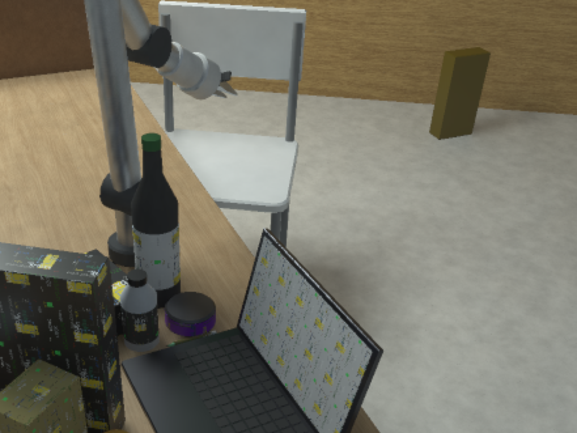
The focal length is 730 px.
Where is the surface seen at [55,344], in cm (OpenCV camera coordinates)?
(-28.7, 15.7, 86.6)

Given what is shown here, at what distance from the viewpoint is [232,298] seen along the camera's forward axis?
4.138 ft

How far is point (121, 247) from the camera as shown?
131.3cm

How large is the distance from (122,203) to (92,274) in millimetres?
449

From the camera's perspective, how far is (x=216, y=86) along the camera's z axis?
1418 millimetres

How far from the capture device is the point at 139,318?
109.3cm

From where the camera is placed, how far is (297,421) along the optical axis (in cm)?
100.9

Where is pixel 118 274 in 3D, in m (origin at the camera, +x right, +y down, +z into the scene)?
(-0.285, 0.096, 1.195)

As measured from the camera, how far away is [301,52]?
7.045 feet

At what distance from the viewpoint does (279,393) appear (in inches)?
41.53

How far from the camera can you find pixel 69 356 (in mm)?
873

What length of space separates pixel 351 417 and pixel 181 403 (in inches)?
10.01

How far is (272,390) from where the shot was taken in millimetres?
1058

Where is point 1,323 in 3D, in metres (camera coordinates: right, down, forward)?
(-0.352, 0.131, 0.861)
